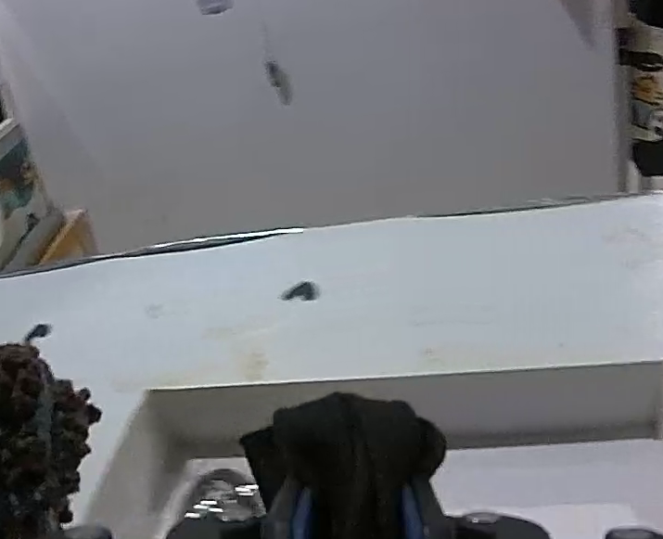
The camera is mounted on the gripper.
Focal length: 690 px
The small packet at column 219, row 495 lies at a distance from the black cloth at column 353, row 509 of about 29.4 cm.
The camera is separated from the black cloth at column 353, row 509 by 11.5 cm.
The distance from the camera to the small packet at column 219, row 495 is 38.6 cm.
The picture puts pixel column 19, row 318 at a depth of 63.9 cm.
The camera sees pixel column 510, row 494 at a depth of 35.6 cm.
Of the pair pixel column 583, row 19 and pixel column 486, row 317, the one farther out is pixel column 583, row 19.
Measured from the camera, pixel column 105, row 145 is 131.9 cm away.
The z-distance from the camera to pixel column 174, row 210 is 137.8 cm.
